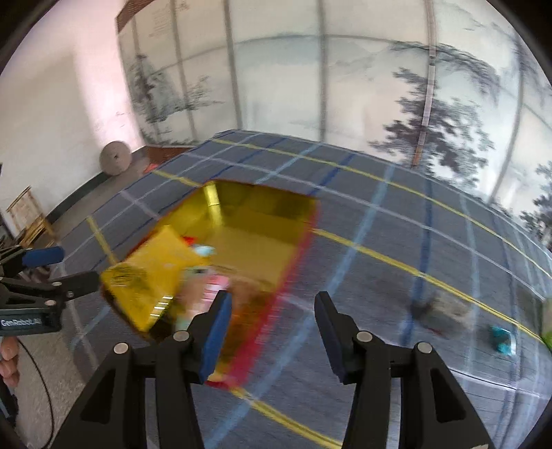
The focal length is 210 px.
Distance from camera: which is greater, the spot at pixel (187, 203) or the spot at pixel (307, 365)?
Answer:
the spot at pixel (187, 203)
Distance from camera: which is greater, the spot at pixel (124, 347) or the spot at pixel (289, 62)?
Answer:
the spot at pixel (289, 62)
Distance from camera: which is greater, the spot at pixel (399, 296) or the spot at pixel (251, 340)?
Answer:
the spot at pixel (399, 296)
